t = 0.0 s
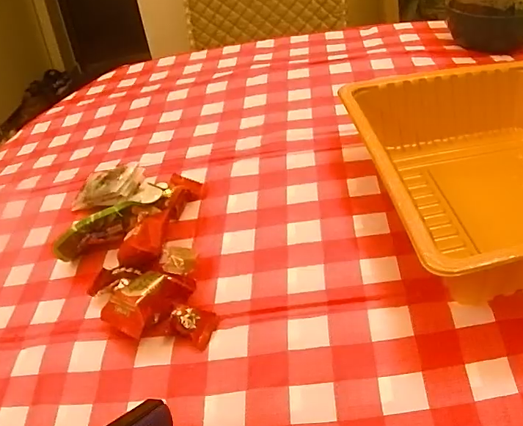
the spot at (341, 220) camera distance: 453 millimetres
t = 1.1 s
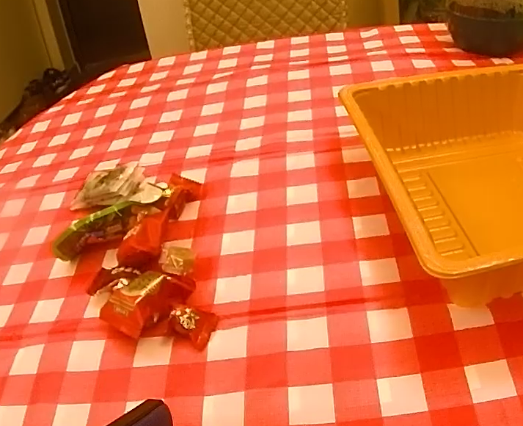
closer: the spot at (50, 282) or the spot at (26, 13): The spot at (50, 282)
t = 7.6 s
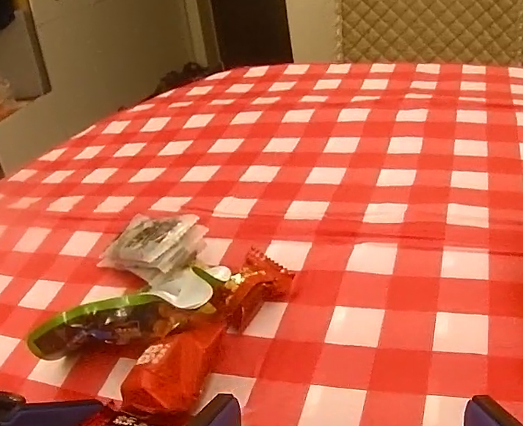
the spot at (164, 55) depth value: 3031 millimetres
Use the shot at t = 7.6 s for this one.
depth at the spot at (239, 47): 3319 millimetres
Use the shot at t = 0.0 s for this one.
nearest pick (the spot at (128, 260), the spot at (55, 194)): The spot at (128, 260)
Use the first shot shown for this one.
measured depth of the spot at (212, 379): 346 millimetres
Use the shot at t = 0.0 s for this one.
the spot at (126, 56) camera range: 3361 millimetres
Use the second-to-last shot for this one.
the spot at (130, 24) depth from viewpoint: 3214 millimetres
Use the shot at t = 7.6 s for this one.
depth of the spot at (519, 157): 399 millimetres
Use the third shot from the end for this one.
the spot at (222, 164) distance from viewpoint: 566 millimetres
